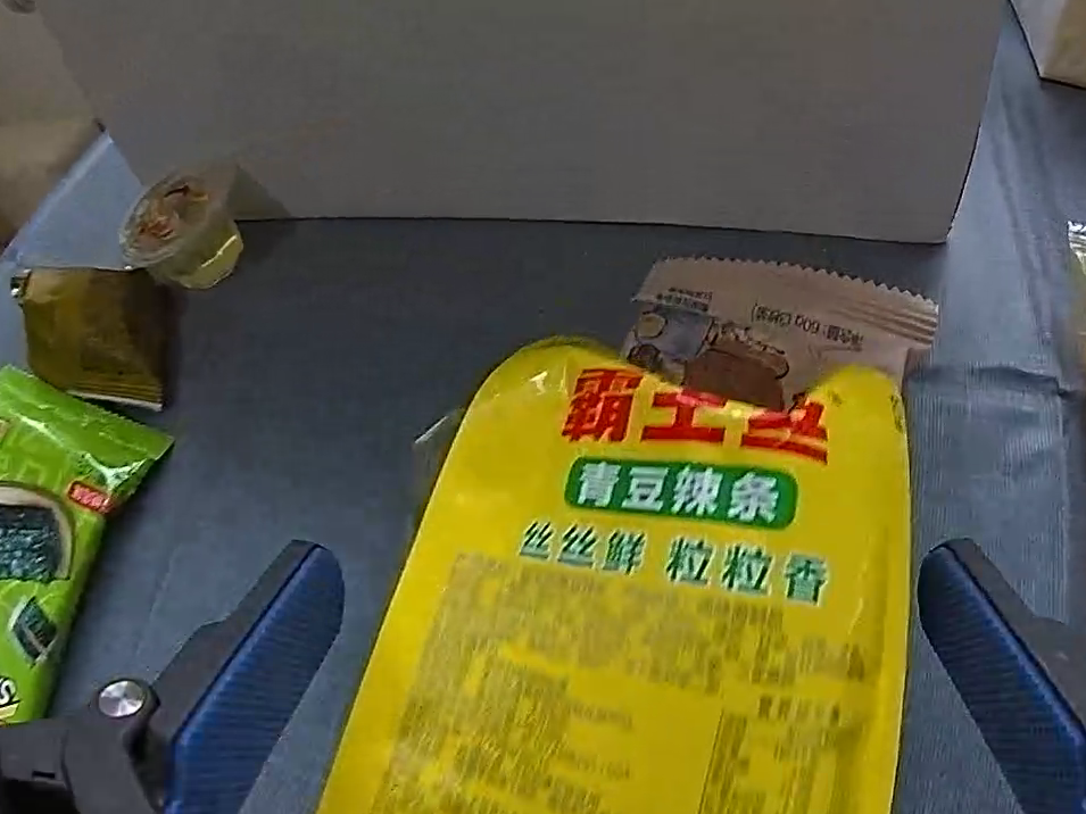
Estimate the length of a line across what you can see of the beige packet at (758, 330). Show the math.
True size ≈ 6.6 cm
Edges: (635, 305), (917, 363)
Size in the image = √((917 − 635)² + (363 − 305)²) = 288 px
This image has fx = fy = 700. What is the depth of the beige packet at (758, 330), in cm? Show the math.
Distance from the camera = focal length × true size ÷ size in the image = 700 × 6.6 ÷ 288 = 16.0 cm
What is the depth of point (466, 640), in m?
0.100
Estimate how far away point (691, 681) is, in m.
0.089
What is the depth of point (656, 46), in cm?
15.0
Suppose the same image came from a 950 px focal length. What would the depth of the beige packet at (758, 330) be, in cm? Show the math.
Distance from the camera = focal length × true size ÷ size in the image = 950 × 6.6 ÷ 288 = 21.8 cm
